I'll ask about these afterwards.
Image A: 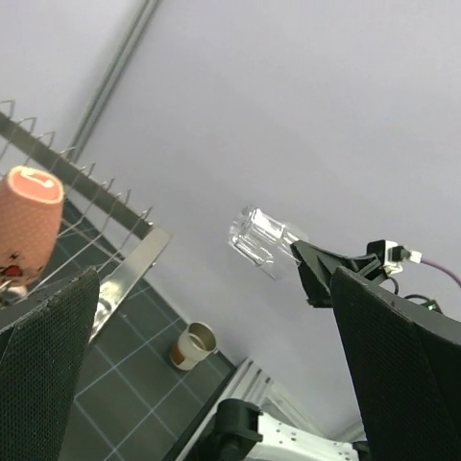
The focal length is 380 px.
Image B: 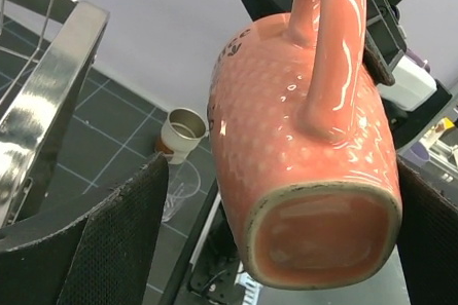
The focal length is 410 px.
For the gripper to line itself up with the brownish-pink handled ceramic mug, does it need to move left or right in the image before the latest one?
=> Left
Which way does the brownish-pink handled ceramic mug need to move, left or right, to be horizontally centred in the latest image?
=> Left
